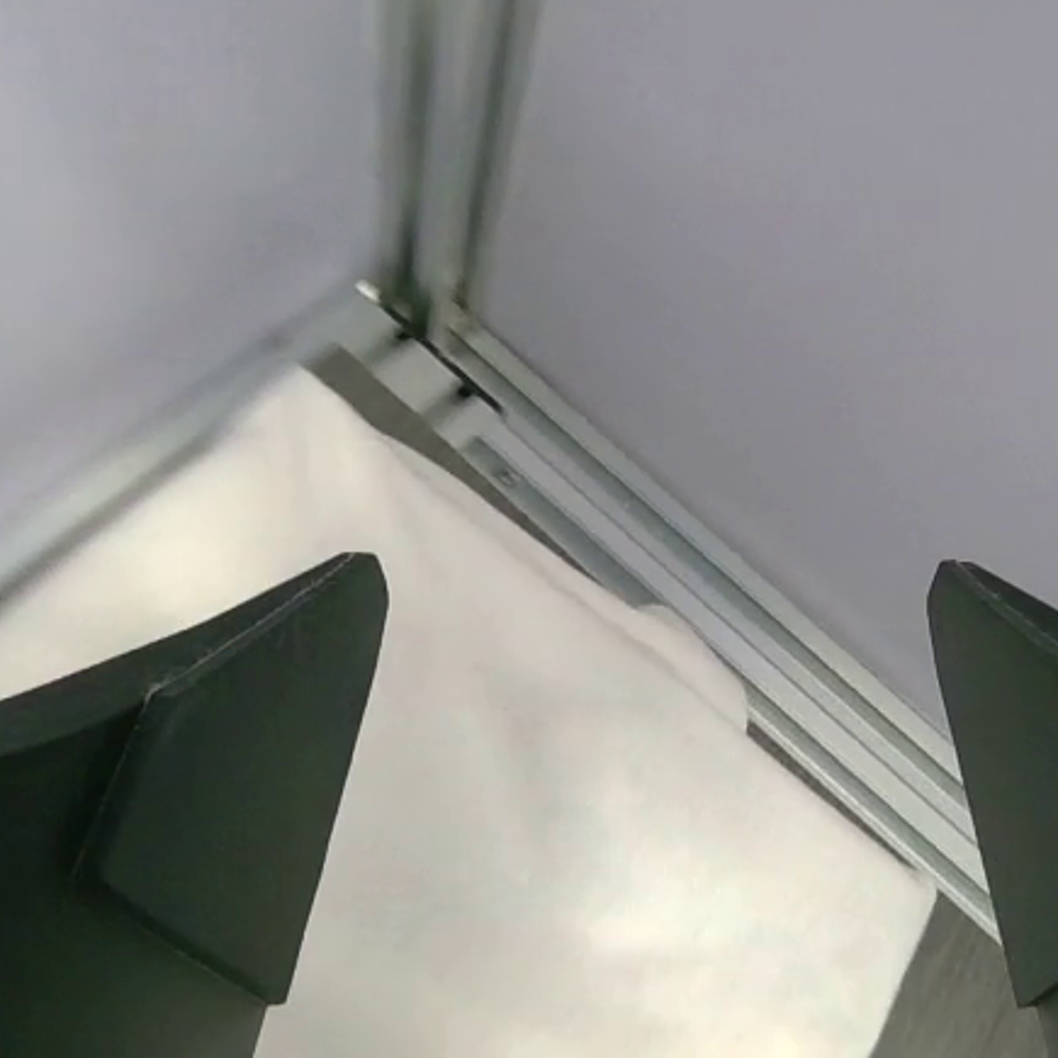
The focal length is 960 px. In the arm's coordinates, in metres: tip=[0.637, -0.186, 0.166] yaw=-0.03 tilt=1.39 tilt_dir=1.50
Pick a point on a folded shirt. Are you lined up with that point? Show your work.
Folded shirt: at (592, 743)
Spot straight below the gripper: (535, 776)
Gap right in the picture: about 0.017 m
Gap up in the picture: about 0.011 m
Picture right, in the arm's axes = (cos(yaw), sin(yaw)) = (cos(-0.03), sin(-0.03)) = (1.000, -0.030)
Picture up, in the arm's axes = (-sin(yaw), cos(yaw)) = (0.030, 1.000)
Move = gap right * picture right + gap up * picture up = 0.017 * (1.000, -0.030) + 0.011 * (0.030, 1.000) = (0.017, 0.010) m
New position = tip + move = (0.637, -0.186) + (0.017, 0.010) = (0.654, -0.176) m
Distance to move = sqrt(0.017^2 + 0.010^2) = 0.01972 m
Lined up (within 0.02 m)? 0.01972 < 0.02, so yes
